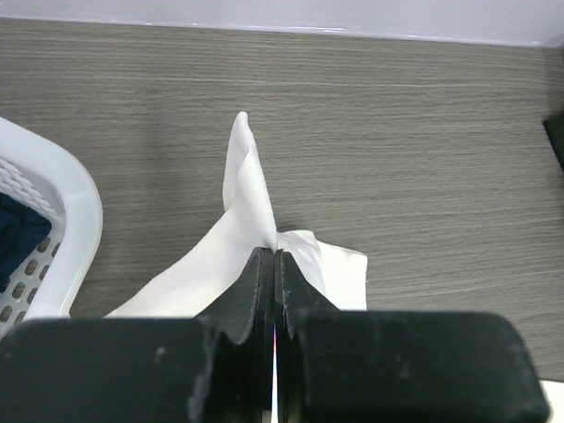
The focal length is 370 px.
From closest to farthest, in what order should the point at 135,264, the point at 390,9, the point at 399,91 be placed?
the point at 135,264 < the point at 390,9 < the point at 399,91

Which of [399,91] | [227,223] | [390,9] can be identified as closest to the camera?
[227,223]

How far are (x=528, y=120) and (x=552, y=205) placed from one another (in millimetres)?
76

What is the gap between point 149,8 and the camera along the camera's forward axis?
0.260 m

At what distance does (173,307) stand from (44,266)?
9.7cm

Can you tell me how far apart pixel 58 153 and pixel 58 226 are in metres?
0.099

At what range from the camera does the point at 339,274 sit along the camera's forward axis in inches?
10.29

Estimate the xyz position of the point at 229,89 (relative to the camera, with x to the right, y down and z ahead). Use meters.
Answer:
(-0.039, -0.091, 0.275)

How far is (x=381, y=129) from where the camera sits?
0.291 meters

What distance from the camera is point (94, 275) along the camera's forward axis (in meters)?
0.243

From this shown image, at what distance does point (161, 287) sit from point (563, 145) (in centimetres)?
33.9

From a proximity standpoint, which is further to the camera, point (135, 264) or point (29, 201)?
point (135, 264)

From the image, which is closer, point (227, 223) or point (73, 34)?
point (227, 223)

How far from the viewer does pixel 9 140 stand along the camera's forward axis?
5.89 inches

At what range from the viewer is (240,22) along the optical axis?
0.279 meters

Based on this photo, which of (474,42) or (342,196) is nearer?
(342,196)

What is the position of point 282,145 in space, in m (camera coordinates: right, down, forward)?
(0.000, -0.049, 0.276)

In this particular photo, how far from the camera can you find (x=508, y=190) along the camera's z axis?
303 millimetres

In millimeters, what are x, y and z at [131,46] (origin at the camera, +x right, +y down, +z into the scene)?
(-110, -122, 268)

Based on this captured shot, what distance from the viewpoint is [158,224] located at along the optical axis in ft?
0.834

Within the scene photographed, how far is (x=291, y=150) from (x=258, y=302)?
19.9cm

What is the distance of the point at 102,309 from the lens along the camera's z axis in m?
0.241

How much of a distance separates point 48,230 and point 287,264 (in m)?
0.182
